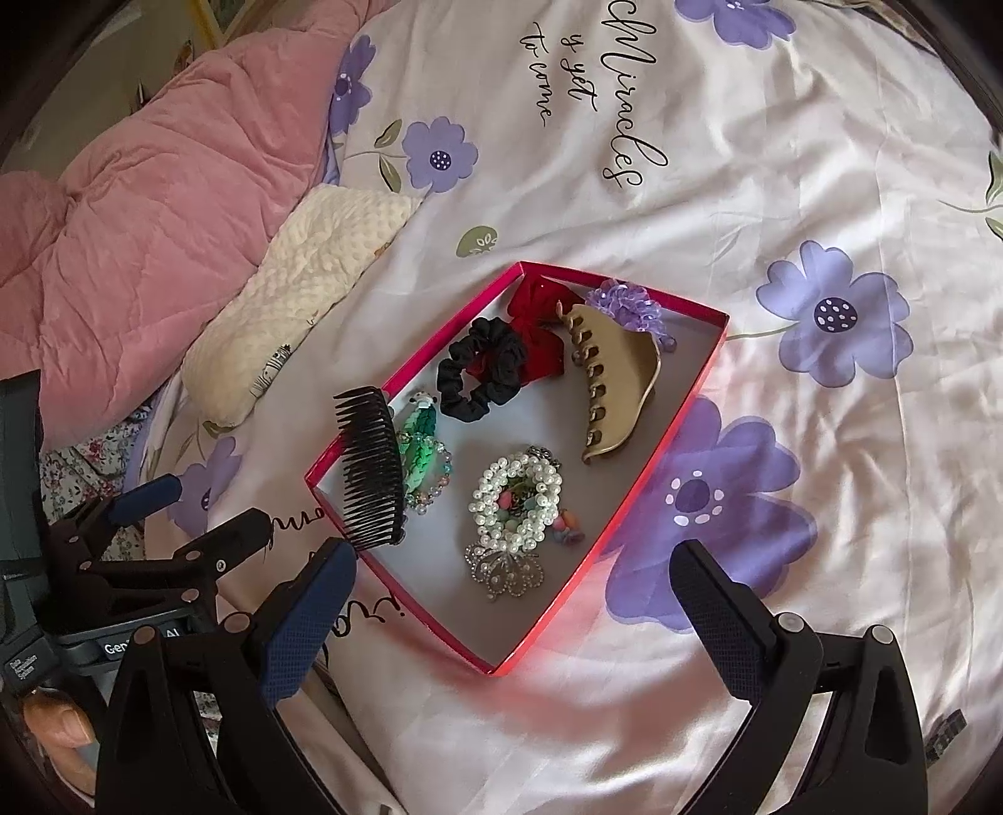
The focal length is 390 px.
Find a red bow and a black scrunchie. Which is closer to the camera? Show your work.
Red bow: pixel (538, 295), depth ~ 33.4 cm
Black scrunchie: pixel (493, 338), depth ~ 29.2 cm
Comparison: 29.2 < 33.4
Closer to the camera: black scrunchie
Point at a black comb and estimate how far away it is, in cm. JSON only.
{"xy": [370, 454], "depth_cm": 26.9}
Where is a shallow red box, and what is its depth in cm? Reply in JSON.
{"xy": [426, 573], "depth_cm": 23.1}
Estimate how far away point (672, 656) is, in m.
0.165
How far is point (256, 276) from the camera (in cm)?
50.7
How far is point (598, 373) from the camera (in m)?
0.248
